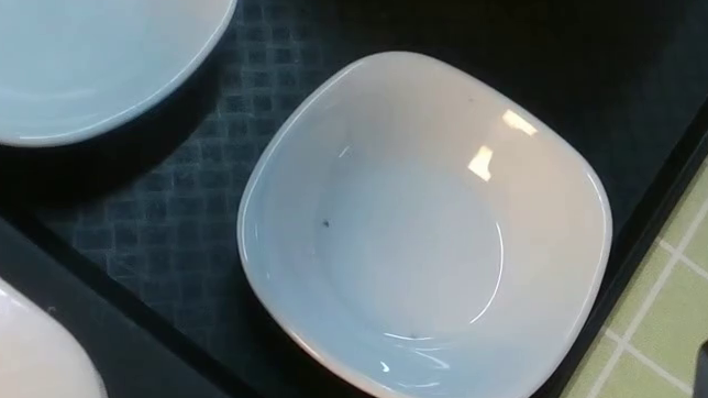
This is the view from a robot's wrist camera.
[request] the surface at (667, 1) or the surface at (401, 287) nearer to camera
[reply] the surface at (401, 287)
[request] Estimate how far from the lens the surface at (374, 179) is.
[reply] 377 mm
[request] Compute the depth of the surface at (388, 386) in camera coordinates.
[reply] 331 mm
[request] Check whether the distance from the camera to the surface at (539, 43) exceeds 300 mm.
[reply] yes
[request] please estimate depth for the surface at (465, 186)
[reply] 382 mm
[request] Tell me how far into the scene the surface at (601, 365) sits, measured from the camera.
[reply] 377 mm
[request] How much distance lies between the surface at (539, 43) and the surface at (465, 186), point to point?
[reply] 85 mm
[request] How far does the surface at (601, 365) sit from the surface at (374, 179)?
[reply] 112 mm
